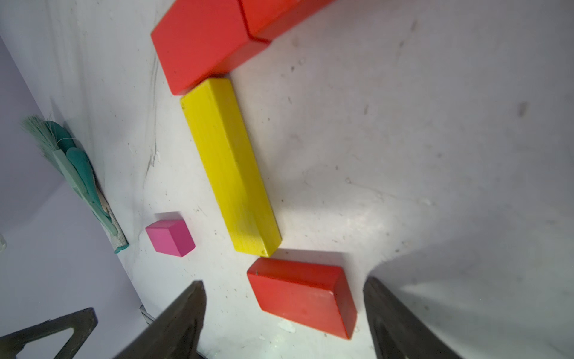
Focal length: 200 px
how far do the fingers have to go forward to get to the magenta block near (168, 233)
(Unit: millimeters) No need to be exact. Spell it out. Seventy-six millimetres
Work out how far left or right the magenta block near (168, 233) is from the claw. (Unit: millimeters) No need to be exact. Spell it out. One hundred four millimetres left
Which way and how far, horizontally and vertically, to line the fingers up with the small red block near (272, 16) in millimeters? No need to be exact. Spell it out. Four millimetres left and one hundred two millimetres up
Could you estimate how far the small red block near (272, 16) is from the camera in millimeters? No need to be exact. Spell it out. Sixty-six millimetres
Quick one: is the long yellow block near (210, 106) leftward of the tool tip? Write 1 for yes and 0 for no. 1
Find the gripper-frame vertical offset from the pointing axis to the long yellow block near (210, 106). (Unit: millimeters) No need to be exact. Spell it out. Seventy-three millimetres up
